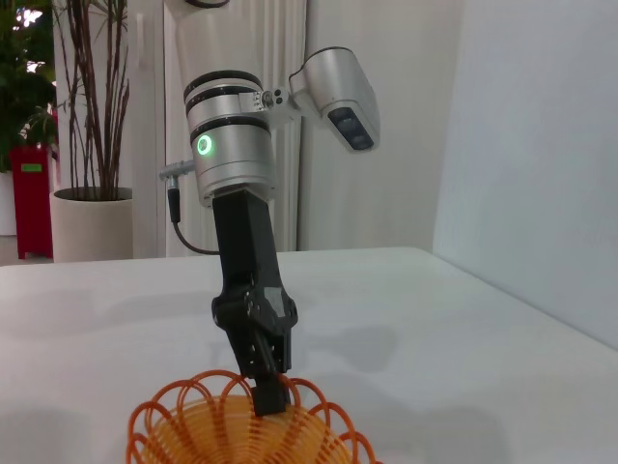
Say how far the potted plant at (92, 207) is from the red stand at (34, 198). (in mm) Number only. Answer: 1010
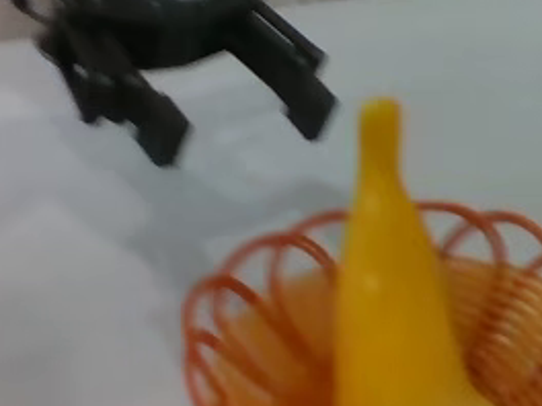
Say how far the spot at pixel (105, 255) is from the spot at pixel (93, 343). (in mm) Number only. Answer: 69
